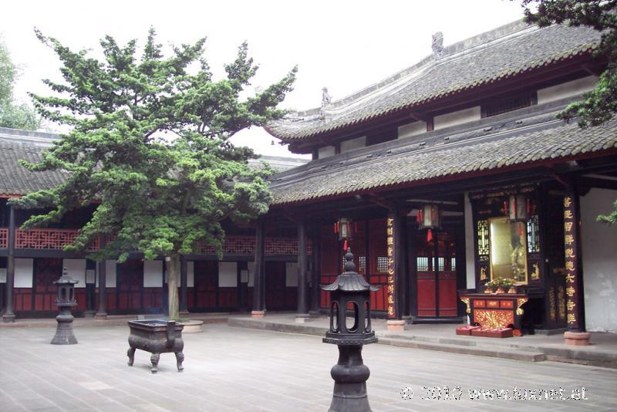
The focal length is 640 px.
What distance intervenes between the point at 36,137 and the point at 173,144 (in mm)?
8506

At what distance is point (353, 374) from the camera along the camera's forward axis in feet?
18.0

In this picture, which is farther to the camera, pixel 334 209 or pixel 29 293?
pixel 29 293

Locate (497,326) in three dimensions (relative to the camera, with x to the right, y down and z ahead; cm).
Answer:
(346, 220, 1171)

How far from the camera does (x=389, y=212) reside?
13.7m

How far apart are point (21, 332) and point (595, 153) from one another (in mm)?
13282

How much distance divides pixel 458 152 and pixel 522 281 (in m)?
2.78

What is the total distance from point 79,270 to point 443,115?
12.0m

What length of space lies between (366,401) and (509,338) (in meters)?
6.38

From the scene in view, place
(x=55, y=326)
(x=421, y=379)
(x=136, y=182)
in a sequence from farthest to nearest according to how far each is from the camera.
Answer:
(x=55, y=326) > (x=136, y=182) > (x=421, y=379)

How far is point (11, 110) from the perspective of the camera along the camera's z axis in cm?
3142

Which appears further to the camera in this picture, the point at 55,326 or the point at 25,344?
the point at 55,326

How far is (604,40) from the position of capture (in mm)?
6480

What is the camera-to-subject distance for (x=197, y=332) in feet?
51.2

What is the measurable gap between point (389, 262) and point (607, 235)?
4.21 metres

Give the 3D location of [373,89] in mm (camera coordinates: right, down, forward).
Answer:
(1895, -3376, 18656)

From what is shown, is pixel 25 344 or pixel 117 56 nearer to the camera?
pixel 25 344

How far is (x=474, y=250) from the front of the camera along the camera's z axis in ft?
43.3

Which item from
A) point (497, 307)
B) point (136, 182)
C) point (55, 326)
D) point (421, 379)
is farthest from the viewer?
point (55, 326)

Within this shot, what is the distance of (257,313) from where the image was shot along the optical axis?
18.0 metres

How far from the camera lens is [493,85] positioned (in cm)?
1276

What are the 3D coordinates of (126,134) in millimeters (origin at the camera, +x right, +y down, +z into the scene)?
(-4112, -1608, 14461)

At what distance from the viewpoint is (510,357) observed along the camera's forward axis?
982cm
